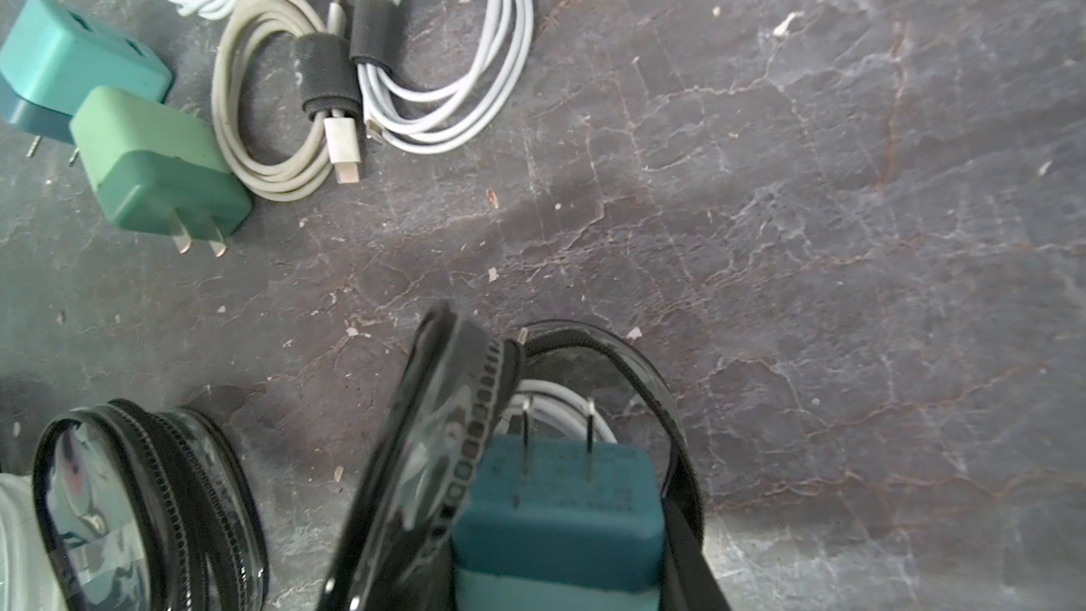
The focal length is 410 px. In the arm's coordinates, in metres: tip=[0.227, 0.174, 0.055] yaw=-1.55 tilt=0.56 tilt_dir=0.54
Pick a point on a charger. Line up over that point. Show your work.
Charger: at (556, 523)
Going straight down, the gripper lands at: (544, 541)
Offset right in the picture ≈ 0.008 m
Offset up in the picture ≈ 0.013 m
Picture right, in the arm's axes = (cos(yaw), sin(yaw)) = (cos(-1.55), sin(-1.55)) = (0.021, -1.000)
Picture up, in the arm's axes = (-sin(yaw), cos(yaw)) = (1.000, 0.021)
Move = offset right * picture right + offset up * picture up = 0.008 * (0.021, -1.000) + 0.013 * (1.000, 0.021) = (0.013, -0.008) m
New position = tip + move = (0.227, 0.174) + (0.013, -0.008) = (0.240, 0.166) m
Length of the move = sqrt(0.013^2 + (-0.008)^2) = 0.015 m
Lined up already (within 0.02 m)? 0.015 < 0.02, so yes
